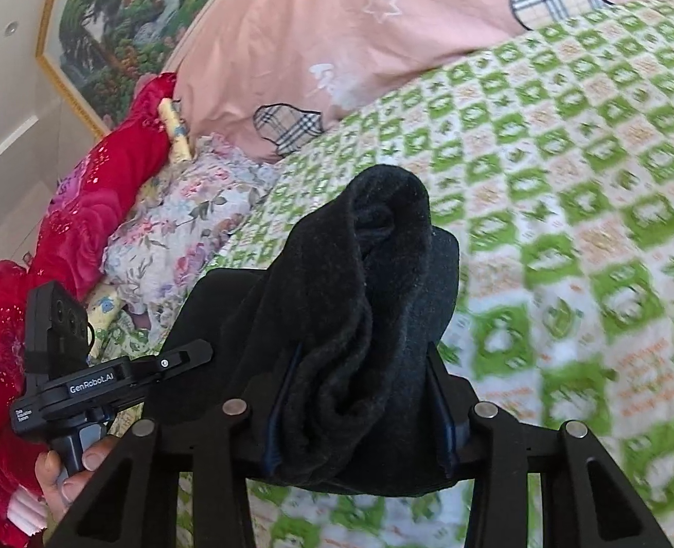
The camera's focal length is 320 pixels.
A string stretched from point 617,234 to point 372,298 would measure 17.2 cm.
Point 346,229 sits 10.6 cm from the camera.
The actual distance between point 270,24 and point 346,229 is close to 54.9 cm.
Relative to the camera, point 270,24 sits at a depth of 42.6 cm.
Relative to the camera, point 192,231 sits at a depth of 60.2 cm.
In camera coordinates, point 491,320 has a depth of 18.3 cm.
